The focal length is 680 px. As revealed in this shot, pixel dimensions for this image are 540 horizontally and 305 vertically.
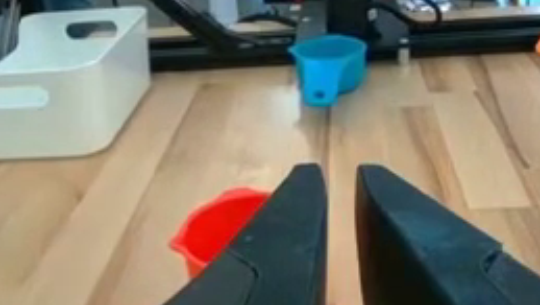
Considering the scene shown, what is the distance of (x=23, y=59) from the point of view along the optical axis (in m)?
0.70

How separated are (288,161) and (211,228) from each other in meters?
0.15

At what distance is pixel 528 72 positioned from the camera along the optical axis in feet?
2.14

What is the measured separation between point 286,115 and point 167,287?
24.5 cm

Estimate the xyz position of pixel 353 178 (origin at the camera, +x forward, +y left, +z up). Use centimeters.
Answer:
(50.7, -6.1, -1.8)

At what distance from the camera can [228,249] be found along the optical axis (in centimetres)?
7.8

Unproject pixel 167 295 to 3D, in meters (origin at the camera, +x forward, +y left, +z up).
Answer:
(0.408, 0.059, -0.081)

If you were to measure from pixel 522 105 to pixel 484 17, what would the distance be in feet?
0.82

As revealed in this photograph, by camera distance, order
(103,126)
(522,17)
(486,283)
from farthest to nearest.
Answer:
(522,17), (103,126), (486,283)

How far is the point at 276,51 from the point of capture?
746 millimetres

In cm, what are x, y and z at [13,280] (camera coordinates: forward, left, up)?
(43.5, 15.7, -7.7)

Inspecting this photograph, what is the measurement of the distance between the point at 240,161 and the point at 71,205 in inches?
5.14

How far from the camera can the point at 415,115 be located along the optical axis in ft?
1.95

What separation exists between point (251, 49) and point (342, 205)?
319 millimetres

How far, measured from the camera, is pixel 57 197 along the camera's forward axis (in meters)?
0.52

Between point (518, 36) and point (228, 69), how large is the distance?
1.026 feet

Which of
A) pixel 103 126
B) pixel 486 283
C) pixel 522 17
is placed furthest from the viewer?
pixel 522 17

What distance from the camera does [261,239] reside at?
0.262 ft

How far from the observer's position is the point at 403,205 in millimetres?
91

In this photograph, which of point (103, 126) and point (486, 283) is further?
point (103, 126)

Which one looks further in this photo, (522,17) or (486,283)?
(522,17)

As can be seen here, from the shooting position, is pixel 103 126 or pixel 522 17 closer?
pixel 103 126

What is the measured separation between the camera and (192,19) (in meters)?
0.74
